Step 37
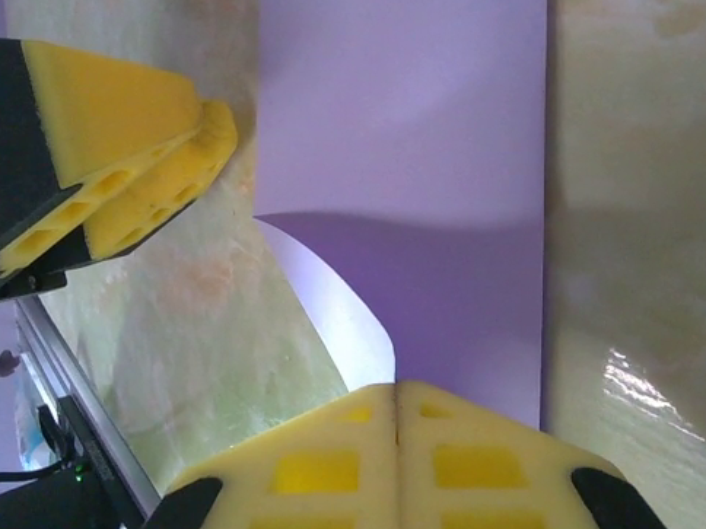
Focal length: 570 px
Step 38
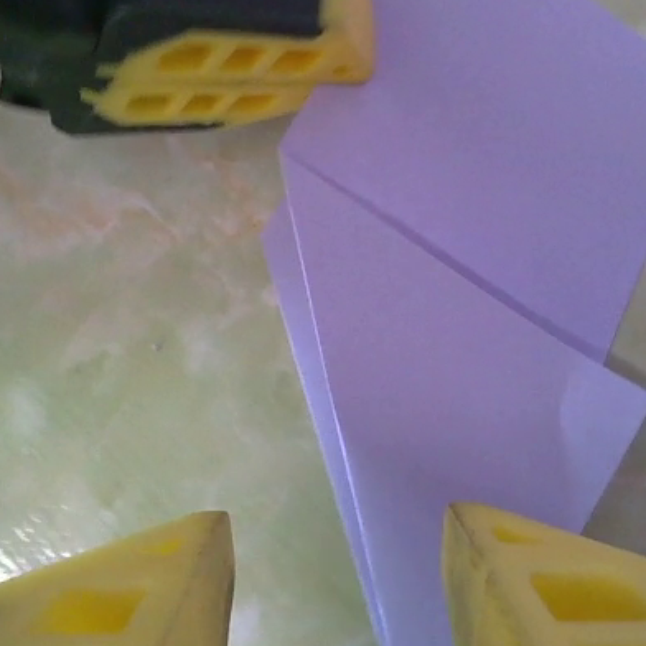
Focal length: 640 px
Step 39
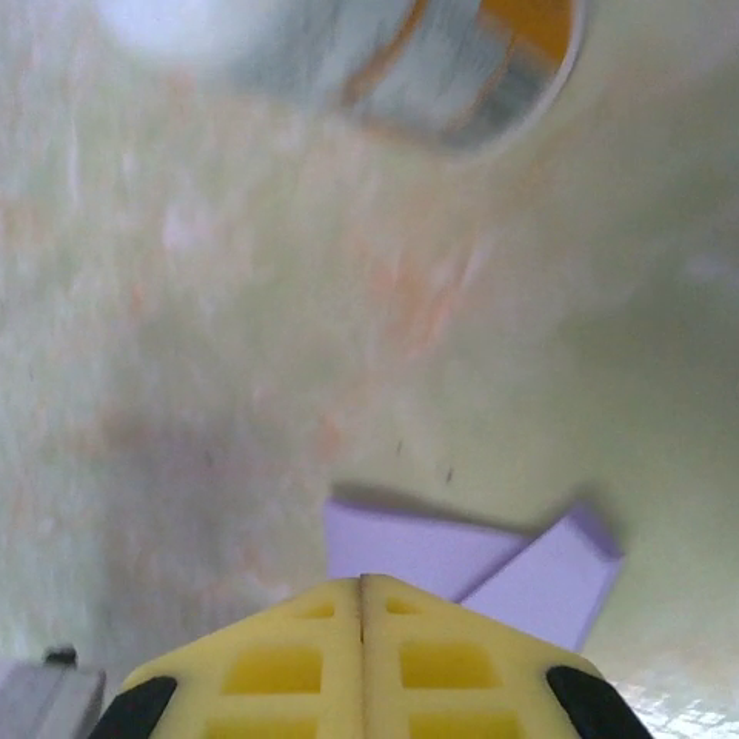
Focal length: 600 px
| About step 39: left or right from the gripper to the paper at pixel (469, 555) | right |
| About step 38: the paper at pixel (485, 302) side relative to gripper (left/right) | right |
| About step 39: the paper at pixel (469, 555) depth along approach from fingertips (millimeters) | 47 |
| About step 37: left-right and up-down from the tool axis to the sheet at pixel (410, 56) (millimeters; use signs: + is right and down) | 4, -45 |
